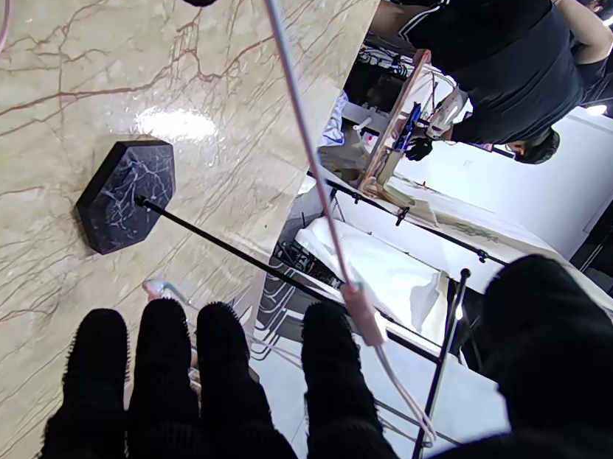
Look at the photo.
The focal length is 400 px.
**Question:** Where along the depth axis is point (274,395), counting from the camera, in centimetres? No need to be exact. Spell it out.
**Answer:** seventy-five centimetres

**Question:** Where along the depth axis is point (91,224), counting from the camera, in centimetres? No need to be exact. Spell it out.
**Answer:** twenty-six centimetres

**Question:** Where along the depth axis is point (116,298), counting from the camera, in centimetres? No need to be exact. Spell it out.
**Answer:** thirty-six centimetres

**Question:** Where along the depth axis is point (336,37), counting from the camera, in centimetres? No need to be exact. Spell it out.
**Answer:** fifty-nine centimetres

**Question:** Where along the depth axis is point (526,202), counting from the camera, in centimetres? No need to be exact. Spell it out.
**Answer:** three hundred sixty-eight centimetres

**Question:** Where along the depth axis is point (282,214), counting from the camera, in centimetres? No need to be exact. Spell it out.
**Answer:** eighty centimetres

